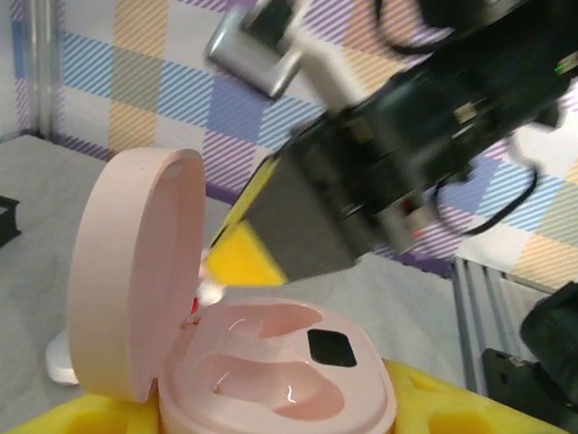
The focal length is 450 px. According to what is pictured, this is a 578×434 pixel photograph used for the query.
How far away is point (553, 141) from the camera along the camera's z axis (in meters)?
0.61

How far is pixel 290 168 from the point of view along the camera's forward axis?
191mm

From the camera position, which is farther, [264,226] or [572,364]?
[572,364]

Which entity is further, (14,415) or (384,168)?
(14,415)

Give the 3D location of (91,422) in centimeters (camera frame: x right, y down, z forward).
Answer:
(-2.9, 3.0, 6.4)

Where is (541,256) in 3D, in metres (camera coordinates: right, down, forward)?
(0.379, 0.059, 0.679)

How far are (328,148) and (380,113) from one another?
2.7 cm

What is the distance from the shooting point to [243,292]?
0.51m

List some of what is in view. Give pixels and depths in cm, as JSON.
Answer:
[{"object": "pink charging case", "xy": [275, 389], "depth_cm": 7.2}]

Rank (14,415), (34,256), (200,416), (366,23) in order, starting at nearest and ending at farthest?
(200,416), (14,415), (34,256), (366,23)

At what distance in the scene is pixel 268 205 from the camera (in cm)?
19.1

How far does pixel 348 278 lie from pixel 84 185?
0.39 metres

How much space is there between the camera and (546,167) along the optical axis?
627mm

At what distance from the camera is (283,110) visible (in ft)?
2.25

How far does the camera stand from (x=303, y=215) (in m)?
0.19

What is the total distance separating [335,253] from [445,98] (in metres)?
0.09

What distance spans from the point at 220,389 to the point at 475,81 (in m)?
0.19

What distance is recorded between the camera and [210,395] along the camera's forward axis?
0.06 meters
